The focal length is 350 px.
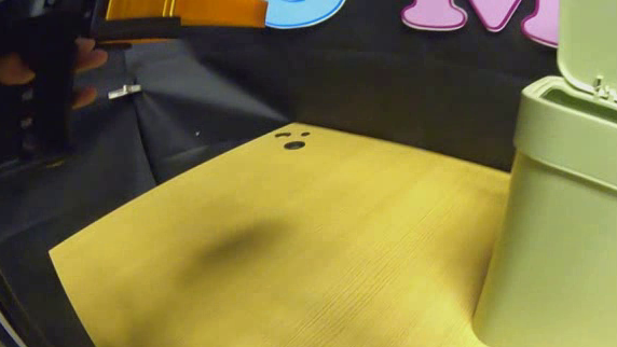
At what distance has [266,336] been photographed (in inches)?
12.11

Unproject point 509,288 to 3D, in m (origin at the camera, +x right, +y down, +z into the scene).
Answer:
(0.160, 0.098, 0.228)

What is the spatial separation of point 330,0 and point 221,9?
488mm

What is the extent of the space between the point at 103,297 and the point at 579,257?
0.524 meters

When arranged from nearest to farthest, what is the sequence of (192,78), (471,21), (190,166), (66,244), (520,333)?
1. (520,333)
2. (471,21)
3. (66,244)
4. (192,78)
5. (190,166)

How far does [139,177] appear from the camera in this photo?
3.028 feet

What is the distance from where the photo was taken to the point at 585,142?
5.82 inches

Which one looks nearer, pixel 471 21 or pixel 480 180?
pixel 471 21

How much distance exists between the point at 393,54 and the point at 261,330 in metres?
0.552

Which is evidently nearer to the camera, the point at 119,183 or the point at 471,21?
the point at 471,21

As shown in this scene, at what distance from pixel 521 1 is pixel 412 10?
0.600 feet

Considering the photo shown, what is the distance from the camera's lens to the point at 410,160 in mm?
665

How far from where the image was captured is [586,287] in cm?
17.4

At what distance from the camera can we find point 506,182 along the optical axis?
1.809 feet

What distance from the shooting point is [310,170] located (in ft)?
2.139

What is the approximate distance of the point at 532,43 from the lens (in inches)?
16.27

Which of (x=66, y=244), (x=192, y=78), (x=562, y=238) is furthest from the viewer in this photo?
(x=192, y=78)

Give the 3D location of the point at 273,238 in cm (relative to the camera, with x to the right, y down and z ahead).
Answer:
(-4.9, 10.0, 46.7)

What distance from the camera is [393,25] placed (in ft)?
1.825

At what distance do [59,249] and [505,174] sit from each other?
2.776 ft

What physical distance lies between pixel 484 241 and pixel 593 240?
25.8cm

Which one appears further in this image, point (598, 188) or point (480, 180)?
point (480, 180)

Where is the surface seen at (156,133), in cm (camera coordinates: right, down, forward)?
(-43.4, -15.0, 93.3)
